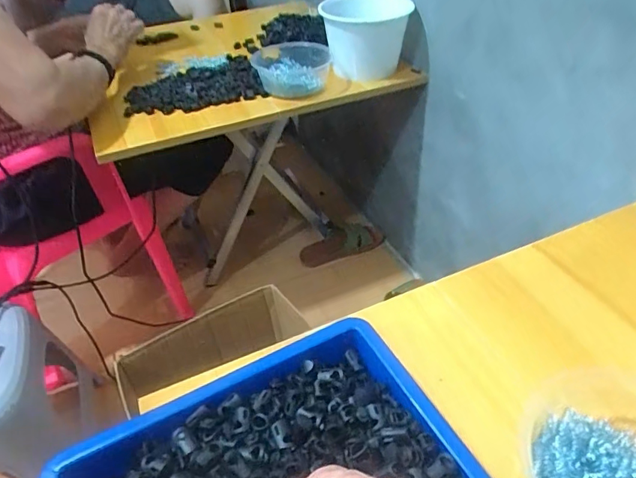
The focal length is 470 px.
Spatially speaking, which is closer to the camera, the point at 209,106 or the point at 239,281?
the point at 209,106

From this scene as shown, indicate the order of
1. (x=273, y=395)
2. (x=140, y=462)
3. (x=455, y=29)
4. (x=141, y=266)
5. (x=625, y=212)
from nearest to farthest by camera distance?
(x=140, y=462)
(x=273, y=395)
(x=625, y=212)
(x=455, y=29)
(x=141, y=266)

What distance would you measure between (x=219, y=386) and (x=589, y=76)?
1.890 feet

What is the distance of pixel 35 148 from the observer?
0.729 metres

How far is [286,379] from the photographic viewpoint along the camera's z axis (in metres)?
0.356

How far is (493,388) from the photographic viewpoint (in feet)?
1.358

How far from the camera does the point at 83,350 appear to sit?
113.6 centimetres

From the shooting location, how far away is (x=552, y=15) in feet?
1.984

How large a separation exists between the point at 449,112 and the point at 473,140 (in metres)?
0.067

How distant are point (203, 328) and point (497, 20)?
2.234 feet

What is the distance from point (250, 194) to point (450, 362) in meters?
0.747

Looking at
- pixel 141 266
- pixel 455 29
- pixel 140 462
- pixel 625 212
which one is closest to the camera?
pixel 140 462

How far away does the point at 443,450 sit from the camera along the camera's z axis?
298 millimetres

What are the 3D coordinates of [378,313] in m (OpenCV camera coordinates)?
(0.059, 0.073, 0.463)

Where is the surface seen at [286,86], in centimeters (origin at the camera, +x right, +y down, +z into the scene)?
(-5.6, -27.1, 84.1)

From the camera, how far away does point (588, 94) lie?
0.607 metres

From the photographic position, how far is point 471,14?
0.759m

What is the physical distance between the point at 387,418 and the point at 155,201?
37.15 inches

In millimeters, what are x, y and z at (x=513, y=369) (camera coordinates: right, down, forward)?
(175, 117, 426)

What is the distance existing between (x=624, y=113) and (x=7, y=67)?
75.9 centimetres

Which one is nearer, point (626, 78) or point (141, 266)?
point (626, 78)

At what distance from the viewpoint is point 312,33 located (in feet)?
3.224

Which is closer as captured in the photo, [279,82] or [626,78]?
[626,78]
